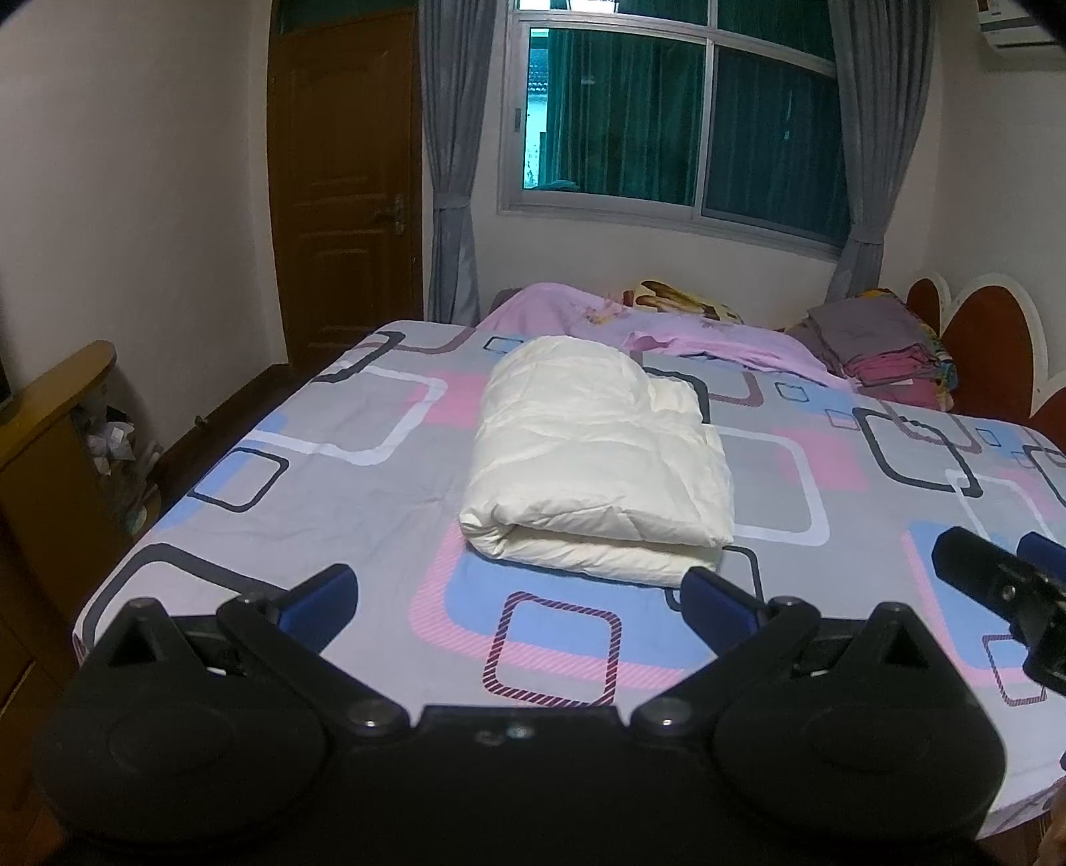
the cream-white padded garment seen at (x=593, y=460) measured width - 25.7cm.
farther from lens, the patterned bed sheet seen at (x=320, y=480) or the door seen at (x=347, y=194) - The door.
more distant of the cream-white padded garment seen at (x=593, y=460) / the pink quilt seen at (x=667, y=327) - The pink quilt.
